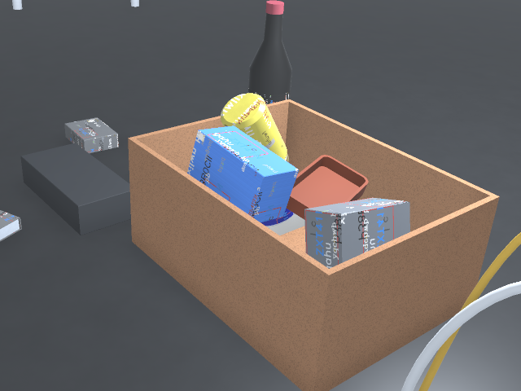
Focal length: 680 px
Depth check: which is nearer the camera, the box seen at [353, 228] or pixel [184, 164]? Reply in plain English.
The box seen at [353, 228], by the look of it.
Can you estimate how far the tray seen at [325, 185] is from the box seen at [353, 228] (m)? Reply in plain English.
Close to 0.155 m.
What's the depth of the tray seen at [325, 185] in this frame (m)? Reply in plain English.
The depth is 0.956 m.
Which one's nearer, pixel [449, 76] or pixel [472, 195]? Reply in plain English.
Pixel [472, 195] sits closer.
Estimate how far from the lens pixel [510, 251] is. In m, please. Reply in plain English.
I'd estimate 0.522 m.
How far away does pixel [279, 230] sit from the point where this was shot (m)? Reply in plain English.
It's 1.057 m away.
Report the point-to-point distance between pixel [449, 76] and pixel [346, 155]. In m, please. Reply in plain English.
That's roughly 0.921 m.
